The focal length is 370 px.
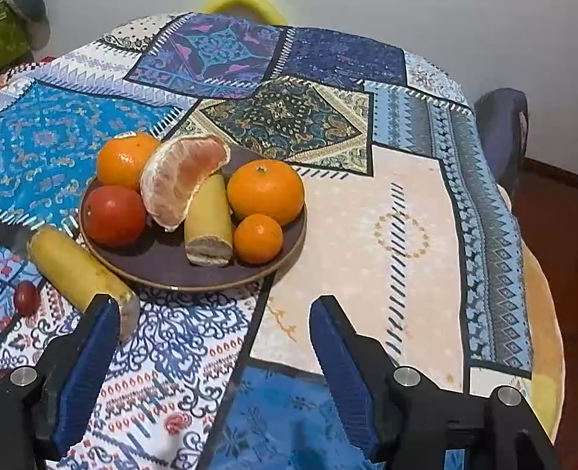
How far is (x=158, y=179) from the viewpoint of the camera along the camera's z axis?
25.9cm

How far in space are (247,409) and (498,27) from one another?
1501 mm

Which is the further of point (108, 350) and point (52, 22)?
point (52, 22)

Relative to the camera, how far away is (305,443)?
8.24 inches

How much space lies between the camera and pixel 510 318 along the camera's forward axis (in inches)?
11.50

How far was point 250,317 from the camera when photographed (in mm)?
260

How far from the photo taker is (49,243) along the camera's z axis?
240mm

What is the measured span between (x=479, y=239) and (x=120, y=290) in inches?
12.74

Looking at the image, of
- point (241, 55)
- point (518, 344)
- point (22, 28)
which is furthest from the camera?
point (22, 28)

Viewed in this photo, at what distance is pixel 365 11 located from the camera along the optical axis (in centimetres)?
115.4

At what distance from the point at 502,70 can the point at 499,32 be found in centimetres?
16.3

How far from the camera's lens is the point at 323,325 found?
10.8 cm

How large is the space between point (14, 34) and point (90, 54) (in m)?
1.188

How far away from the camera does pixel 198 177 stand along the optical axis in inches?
11.57

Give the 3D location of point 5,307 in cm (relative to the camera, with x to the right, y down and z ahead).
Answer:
(-21.4, 6.1, 22.3)

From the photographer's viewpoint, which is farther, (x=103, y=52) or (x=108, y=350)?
(x=103, y=52)

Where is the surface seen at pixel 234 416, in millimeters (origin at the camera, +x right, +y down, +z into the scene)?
(-30, 114, 213)

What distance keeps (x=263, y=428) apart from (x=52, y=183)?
297mm

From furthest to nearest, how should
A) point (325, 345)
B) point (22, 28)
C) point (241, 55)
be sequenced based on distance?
1. point (22, 28)
2. point (241, 55)
3. point (325, 345)

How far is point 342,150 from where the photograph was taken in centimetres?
42.3

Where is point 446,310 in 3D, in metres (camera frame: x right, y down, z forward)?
(0.133, 0.062, 0.287)

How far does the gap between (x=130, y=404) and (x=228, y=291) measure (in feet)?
0.359

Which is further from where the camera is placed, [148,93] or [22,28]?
[22,28]
